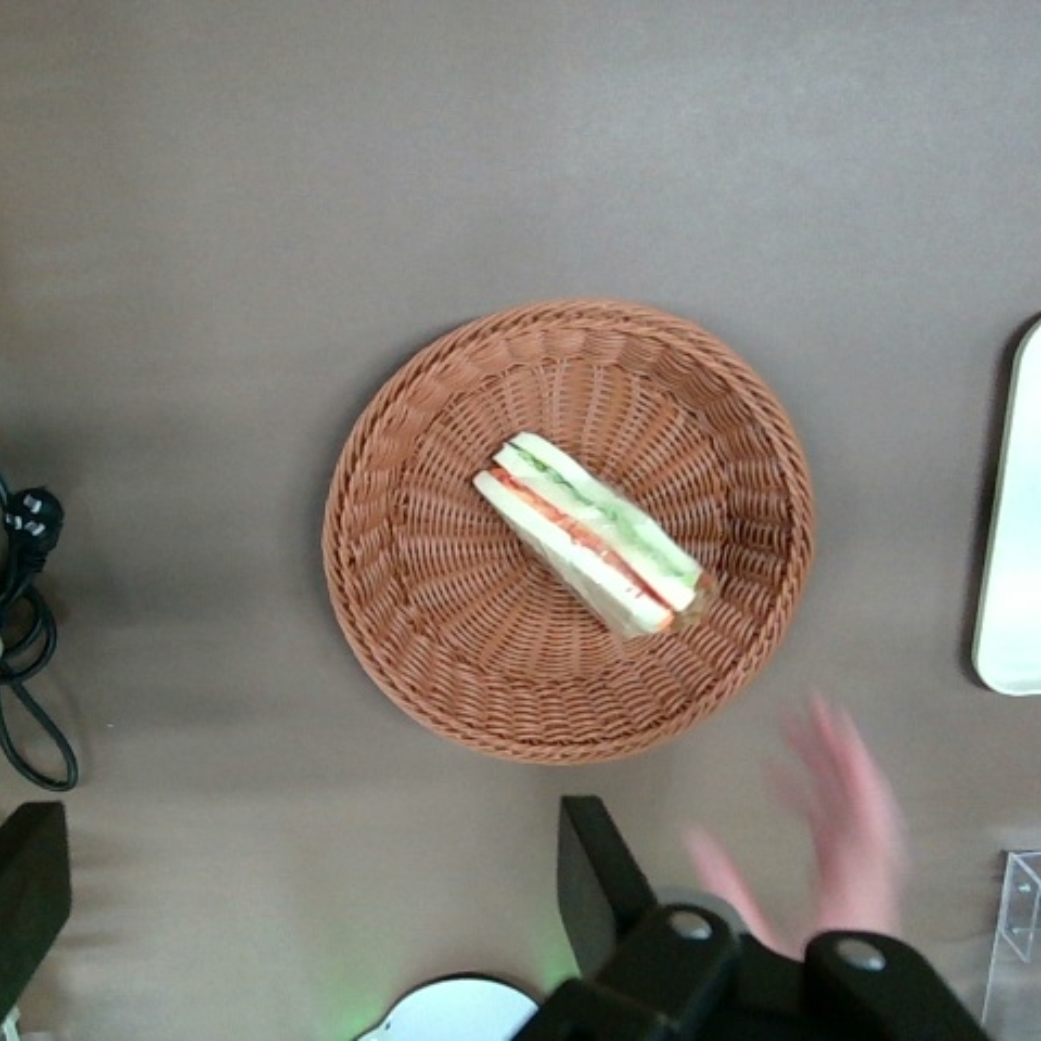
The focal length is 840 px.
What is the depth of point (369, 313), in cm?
51.6
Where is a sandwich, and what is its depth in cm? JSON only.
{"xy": [595, 536], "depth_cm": 46.1}
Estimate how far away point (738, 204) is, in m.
0.495
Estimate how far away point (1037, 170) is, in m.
0.487
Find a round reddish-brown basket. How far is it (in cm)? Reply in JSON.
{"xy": [454, 619], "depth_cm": 56.4}
